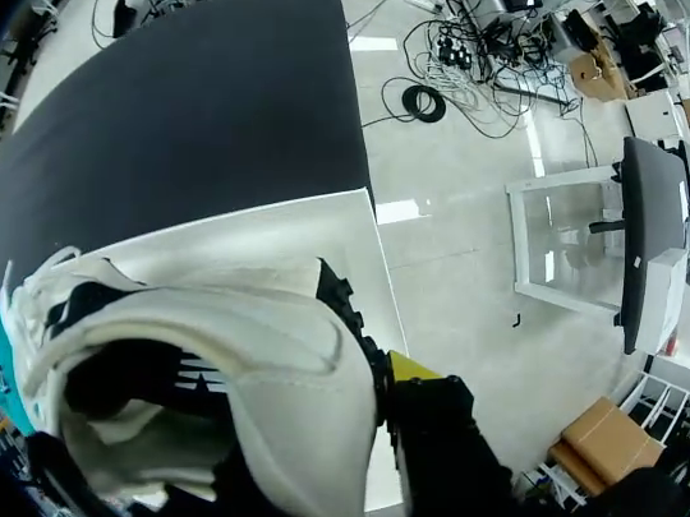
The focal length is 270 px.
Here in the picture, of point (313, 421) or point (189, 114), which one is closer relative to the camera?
point (313, 421)

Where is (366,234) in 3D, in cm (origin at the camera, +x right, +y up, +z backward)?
(1.3, 1.5, -16.2)

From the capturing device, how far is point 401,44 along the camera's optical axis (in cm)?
99.6

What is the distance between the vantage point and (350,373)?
82 millimetres

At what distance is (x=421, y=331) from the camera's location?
1.16m

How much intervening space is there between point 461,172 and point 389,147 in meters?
0.36

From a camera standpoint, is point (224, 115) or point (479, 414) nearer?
point (224, 115)

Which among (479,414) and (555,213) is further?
(479,414)

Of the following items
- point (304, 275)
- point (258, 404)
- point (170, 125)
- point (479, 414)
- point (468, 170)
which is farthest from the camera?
point (479, 414)

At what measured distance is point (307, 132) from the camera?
28.1 cm

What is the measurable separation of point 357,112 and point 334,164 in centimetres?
7.2

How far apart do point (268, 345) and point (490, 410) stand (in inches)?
69.44

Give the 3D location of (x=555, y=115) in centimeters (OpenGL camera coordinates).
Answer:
(131.5, 91.6, -113.2)

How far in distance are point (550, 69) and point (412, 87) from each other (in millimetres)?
1000

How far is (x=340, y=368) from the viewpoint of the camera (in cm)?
8.1

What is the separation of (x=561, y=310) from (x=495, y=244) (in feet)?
2.53

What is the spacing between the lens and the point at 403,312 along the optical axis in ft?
3.75

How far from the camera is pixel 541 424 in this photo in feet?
4.58

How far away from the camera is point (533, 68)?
94.8 cm

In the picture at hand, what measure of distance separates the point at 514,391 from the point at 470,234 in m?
1.08

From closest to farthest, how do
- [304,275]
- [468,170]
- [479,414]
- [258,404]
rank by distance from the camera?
[258,404], [304,275], [468,170], [479,414]

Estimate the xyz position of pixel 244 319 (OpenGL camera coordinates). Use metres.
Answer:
(-0.032, -0.019, -0.080)

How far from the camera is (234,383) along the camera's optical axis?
67 millimetres
